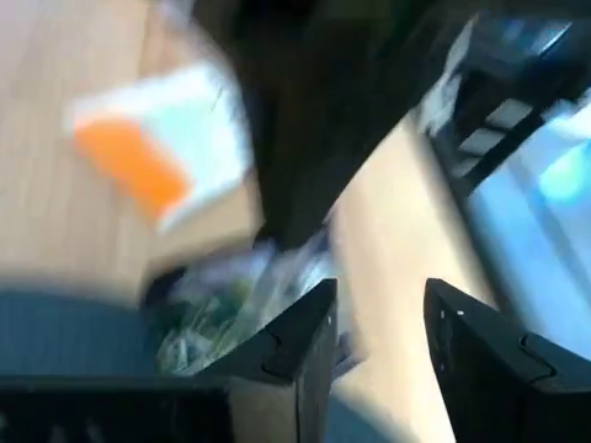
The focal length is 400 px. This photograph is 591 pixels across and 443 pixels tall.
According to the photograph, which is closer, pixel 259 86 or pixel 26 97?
pixel 259 86

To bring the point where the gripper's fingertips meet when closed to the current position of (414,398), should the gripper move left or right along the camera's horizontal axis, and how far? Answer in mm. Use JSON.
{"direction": "right", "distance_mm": 31}

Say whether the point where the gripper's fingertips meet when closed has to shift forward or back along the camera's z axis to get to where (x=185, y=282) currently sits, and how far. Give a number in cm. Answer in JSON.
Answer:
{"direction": "forward", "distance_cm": 5.2}

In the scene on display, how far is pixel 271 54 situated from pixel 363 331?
0.12 meters

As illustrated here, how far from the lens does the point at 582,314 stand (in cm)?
155.7

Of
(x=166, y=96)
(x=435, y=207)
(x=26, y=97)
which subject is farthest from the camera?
(x=435, y=207)

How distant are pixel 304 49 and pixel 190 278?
98mm

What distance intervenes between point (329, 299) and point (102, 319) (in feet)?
0.29

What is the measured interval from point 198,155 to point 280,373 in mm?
150

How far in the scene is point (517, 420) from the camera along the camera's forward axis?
5.5 centimetres

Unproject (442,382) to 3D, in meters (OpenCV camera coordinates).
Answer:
(0.032, 0.035, 0.084)

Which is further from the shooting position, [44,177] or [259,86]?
[44,177]

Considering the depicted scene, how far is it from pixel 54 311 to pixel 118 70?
0.12 meters

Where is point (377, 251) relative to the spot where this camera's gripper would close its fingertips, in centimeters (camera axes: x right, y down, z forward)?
(2.1, -0.5, 9.4)

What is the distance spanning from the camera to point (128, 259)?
0.507ft

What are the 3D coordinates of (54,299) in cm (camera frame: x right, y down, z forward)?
(-7.7, 2.5, 13.6)

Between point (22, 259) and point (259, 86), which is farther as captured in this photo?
point (22, 259)

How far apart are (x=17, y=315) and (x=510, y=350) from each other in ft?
0.45

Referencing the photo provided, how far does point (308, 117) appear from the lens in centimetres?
11.1

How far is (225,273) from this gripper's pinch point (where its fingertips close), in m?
0.08

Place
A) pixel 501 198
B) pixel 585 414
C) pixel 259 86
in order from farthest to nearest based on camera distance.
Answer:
pixel 501 198 > pixel 259 86 > pixel 585 414

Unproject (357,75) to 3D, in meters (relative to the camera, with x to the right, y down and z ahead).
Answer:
(0.016, -0.037, 0.099)

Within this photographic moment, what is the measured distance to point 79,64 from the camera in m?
0.20

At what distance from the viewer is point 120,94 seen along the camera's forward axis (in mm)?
195

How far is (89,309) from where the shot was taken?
0.456 ft

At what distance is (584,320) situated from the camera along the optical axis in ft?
5.04

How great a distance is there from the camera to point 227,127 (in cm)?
20.9
